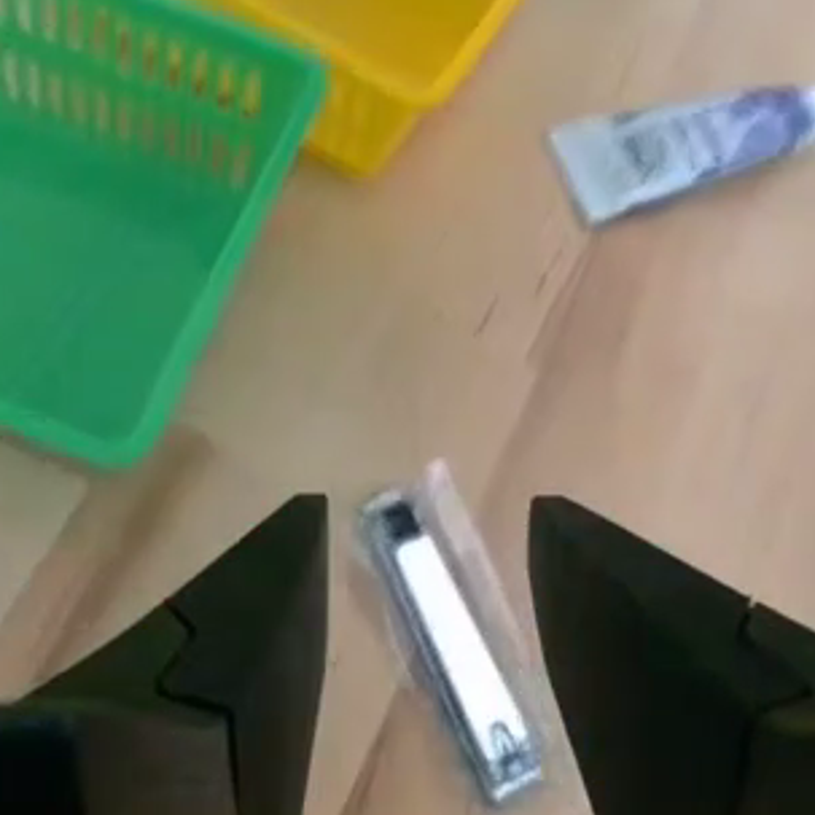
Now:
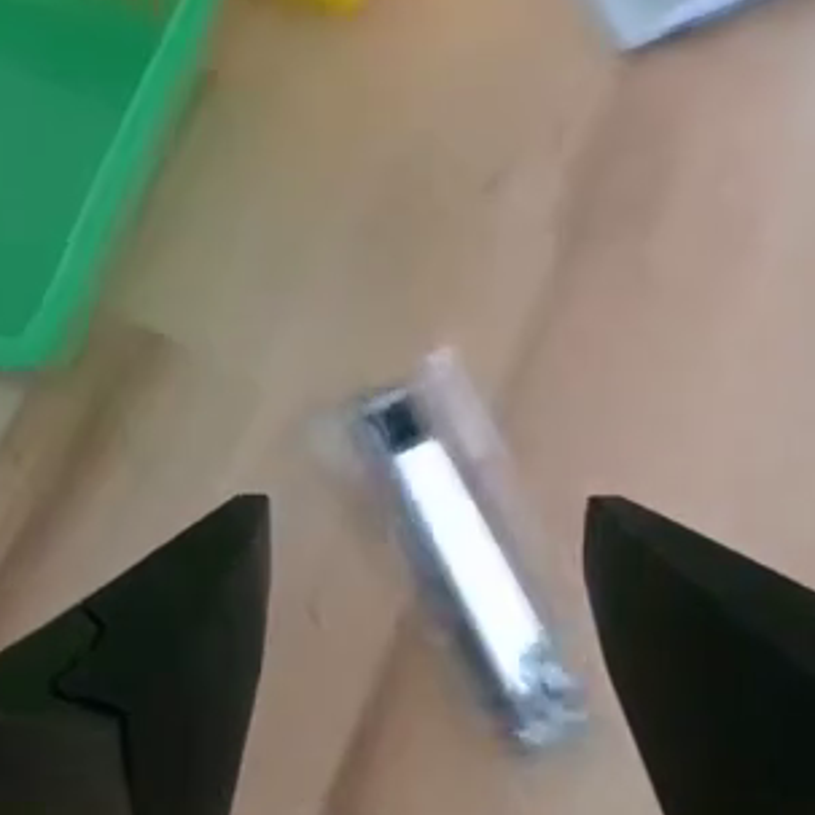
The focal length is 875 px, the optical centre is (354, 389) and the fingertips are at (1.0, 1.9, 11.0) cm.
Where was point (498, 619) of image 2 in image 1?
[474, 693]
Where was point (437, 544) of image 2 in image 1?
[426, 625]
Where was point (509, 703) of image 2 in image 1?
[481, 763]
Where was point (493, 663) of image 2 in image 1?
[469, 728]
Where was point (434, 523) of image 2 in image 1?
[425, 608]
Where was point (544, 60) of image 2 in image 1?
[526, 227]
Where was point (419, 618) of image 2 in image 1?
[411, 686]
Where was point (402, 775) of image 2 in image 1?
out of view
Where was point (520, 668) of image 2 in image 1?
[490, 735]
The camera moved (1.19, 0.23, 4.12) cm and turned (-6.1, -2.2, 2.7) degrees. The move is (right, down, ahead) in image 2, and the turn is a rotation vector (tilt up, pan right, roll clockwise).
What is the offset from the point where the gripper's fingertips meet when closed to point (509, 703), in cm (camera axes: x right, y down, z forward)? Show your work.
Match in image 1: (481, 763)
Lens distortion: small
Without the rotation = (481, 763) rotated by (6.1, 2.2, -2.7) degrees = (525, 652)
Parallax in y = 652 − 703 = -51 px
Pixels from centre = 652 − 389 = 263 px
Depth = (focal length × move down − pixels from centre × move ahead) / parallax = (875 × 0.23 − 263 × 4.12) / (-51) = (201.25 − 1083.56) / (-51) = -882.31 / (-51) = 17.3 cm
Right of the camera = (x − centre x) × depth / focal length = (509 − 354) × 17.3 / 875 = 3.1 cm
Down from the camera = (y − centre y) × depth / focal length = (703 − 389) × 17.3 / 875 = 6.2 cm
From the fingertips = (right, down, depth) − fingertips = (3.1, 6.2, 17.3) − (1.0, 1.9, 11.0) = (2.1, 4.3, 6.3) cm
Would the fingertips close on that exact spot? no
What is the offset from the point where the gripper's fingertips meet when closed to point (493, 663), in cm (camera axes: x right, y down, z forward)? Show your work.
Match in image 1: (469, 728)
Lens distortion: small
Without the rotation = (469, 728) rotated by (6.1, 2.2, -2.7) degrees = (512, 620)
Parallax in y = 620 − 663 = -43 px
Pixels from centre = 620 − 389 = 231 px
Depth = (focal length × move down − pixels from centre × move ahead) / parallax = (875 × 0.23 − 231 × 4.12) / (-43) = (201.25 − 951.72) / (-43) = -750.47 / (-43) = 17.5 cm
Right of the camera = (x − centre x) × depth / focal length = (493 − 354) × 17.5 / 875 = 2.8 cm
Down from the camera = (y − centre y) × depth / focal length = (663 − 389) × 17.5 / 875 = 5.5 cm
From the fingertips = (right, down, depth) − fingertips = (2.8, 5.5, 17.5) − (1.0, 1.9, 11.0) = (1.8, 3.6, 6.5) cm
Would the fingertips close on that exact spot? no
